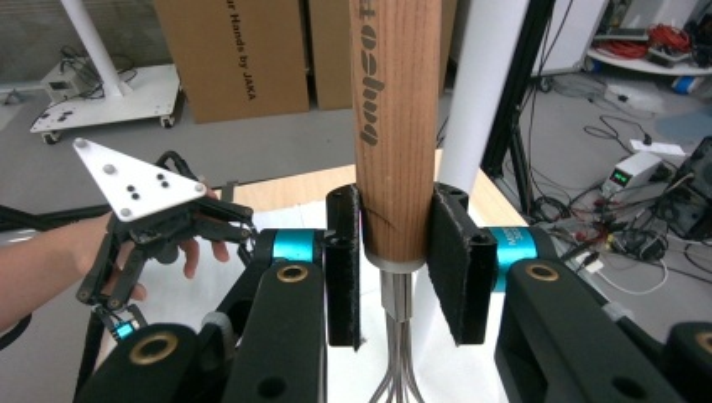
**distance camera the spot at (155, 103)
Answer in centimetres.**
207.5

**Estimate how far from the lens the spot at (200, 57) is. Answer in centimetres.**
183.6

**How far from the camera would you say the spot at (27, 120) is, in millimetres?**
2133

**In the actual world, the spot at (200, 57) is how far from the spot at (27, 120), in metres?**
1.209

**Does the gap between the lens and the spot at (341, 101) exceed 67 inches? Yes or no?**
Yes

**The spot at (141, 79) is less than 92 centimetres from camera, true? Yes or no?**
No

